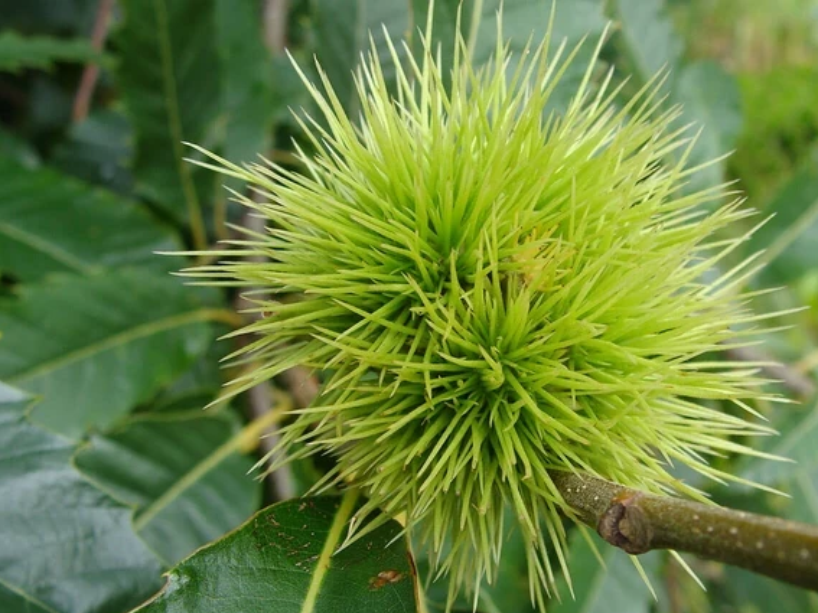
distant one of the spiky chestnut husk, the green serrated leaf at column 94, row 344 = The green serrated leaf.
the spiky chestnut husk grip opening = 7.0 centimeters.
